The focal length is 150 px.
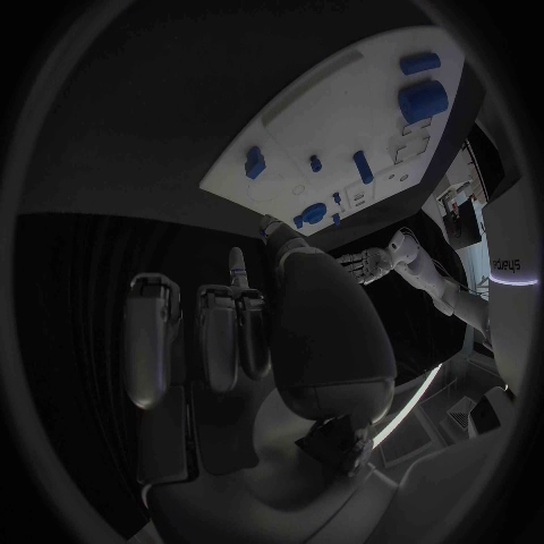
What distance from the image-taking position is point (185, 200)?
0.21m

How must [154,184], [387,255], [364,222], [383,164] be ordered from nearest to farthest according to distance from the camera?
[154,184], [383,164], [387,255], [364,222]

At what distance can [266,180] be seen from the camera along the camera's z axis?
215 millimetres

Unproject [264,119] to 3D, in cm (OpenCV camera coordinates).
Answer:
(-0.5, -12.3, 12.2)

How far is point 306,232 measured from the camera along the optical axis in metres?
0.48

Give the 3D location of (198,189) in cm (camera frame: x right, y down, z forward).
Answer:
(-10.5, -10.0, 19.9)

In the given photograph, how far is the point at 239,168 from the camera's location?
17.9cm

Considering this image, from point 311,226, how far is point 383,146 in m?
0.27

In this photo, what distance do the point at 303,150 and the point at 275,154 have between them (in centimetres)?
3.6

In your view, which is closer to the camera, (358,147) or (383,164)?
(358,147)

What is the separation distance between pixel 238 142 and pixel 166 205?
146mm

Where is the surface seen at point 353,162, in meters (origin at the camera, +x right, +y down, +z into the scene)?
(0.127, -0.134, 0.187)

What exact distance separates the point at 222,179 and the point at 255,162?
63mm

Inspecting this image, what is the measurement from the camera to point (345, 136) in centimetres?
14.3

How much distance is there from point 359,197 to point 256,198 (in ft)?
0.82

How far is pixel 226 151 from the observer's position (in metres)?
0.15

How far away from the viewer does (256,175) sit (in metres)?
0.16

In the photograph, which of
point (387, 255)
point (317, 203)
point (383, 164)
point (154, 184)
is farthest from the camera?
point (387, 255)

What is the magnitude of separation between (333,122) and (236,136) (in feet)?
0.36

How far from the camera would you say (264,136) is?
144mm

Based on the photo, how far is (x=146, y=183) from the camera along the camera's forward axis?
14.8 cm

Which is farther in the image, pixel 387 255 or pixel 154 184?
pixel 387 255

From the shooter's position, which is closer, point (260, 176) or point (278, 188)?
point (260, 176)
